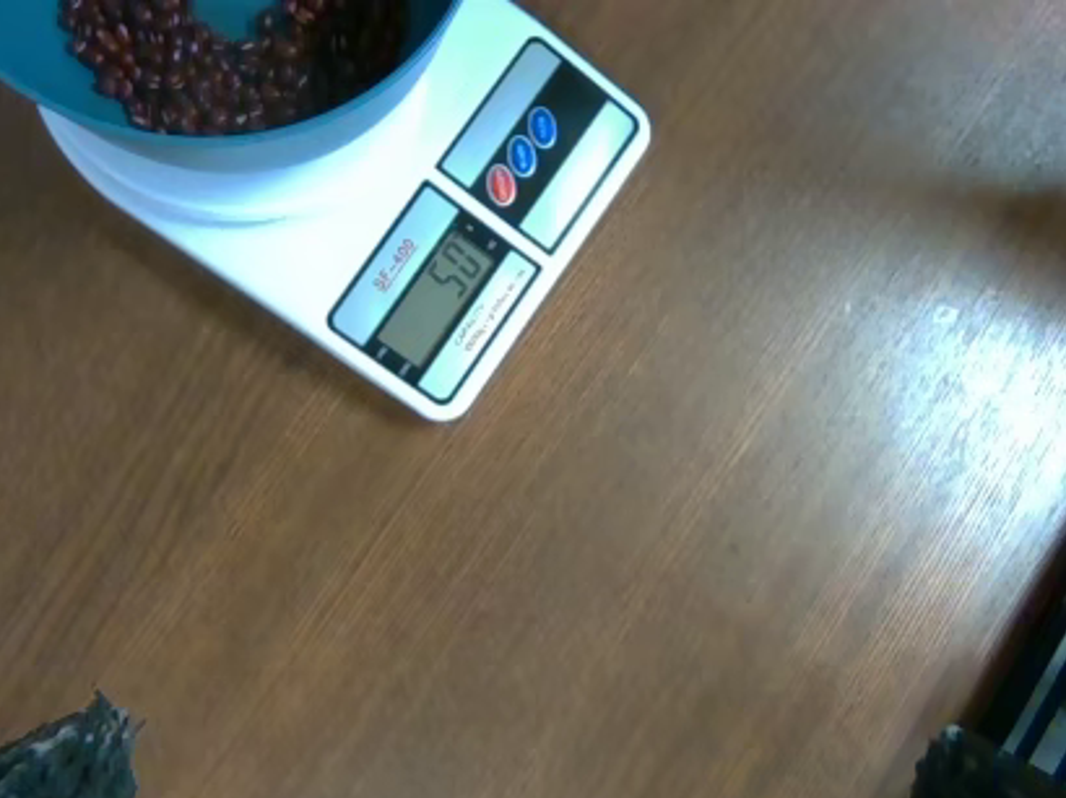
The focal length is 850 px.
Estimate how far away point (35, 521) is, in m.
0.317
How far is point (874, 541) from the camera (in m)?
0.363
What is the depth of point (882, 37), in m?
0.374
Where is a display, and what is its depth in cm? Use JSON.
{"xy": [451, 276], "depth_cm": 32.4}
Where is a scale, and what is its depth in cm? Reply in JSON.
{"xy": [399, 243], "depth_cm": 31.8}
